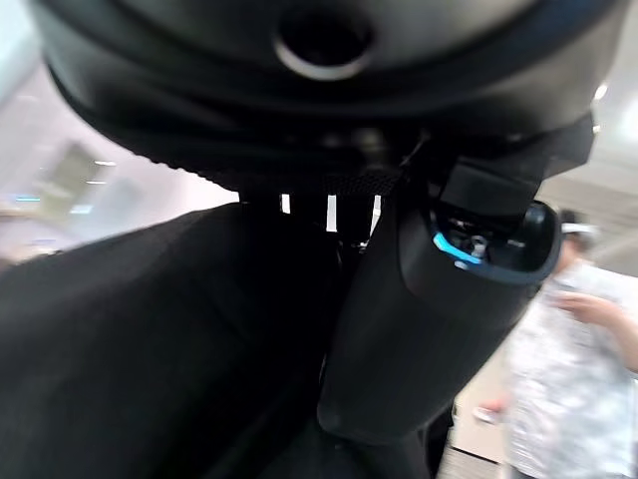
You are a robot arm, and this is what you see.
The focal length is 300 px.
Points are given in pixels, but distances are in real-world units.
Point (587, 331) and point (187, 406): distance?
1.076 m

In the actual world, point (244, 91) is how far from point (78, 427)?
0.087 m

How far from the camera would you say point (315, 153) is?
0.064 m

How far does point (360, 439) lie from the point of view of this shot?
0.087 m

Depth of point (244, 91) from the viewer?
0.051 m

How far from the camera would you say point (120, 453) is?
0.071 m

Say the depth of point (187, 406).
0.081 m

